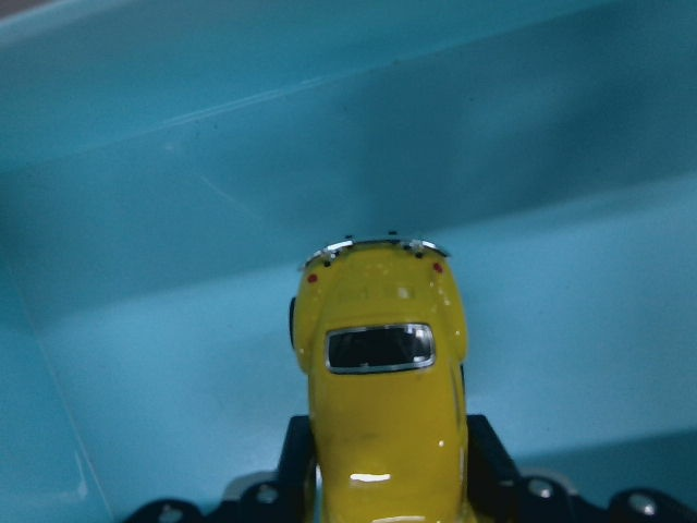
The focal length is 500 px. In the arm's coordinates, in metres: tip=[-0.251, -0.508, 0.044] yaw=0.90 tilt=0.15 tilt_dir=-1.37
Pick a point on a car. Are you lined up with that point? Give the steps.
Car: pixel (380, 381)
Going straight down, the gripper lands at: (391, 391)
Error right in the image: about -0.001 m
Error up in the image: about 0.035 m
Image right, in the arm's axes = (cos(yaw), sin(yaw)) = (cos(0.90), sin(0.90)) = (0.622, 0.783)
Image up, in the arm's axes = (-sin(yaw), cos(yaw)) = (-0.783, 0.622)
Move = error right * image right + error up * image up = -0.001 * (0.622, 0.783) + 0.035 * (-0.783, 0.622) = (-0.028, 0.021) m
New position = tip + move = (-0.251, -0.508) + (-0.028, 0.021) = (-0.279, -0.487) m
Distance to move = sqrt((-0.028)^2 + 0.021^2) = 0.035 m
Lined up (within 0.02 m)? 0.035 >= 0.02, so no
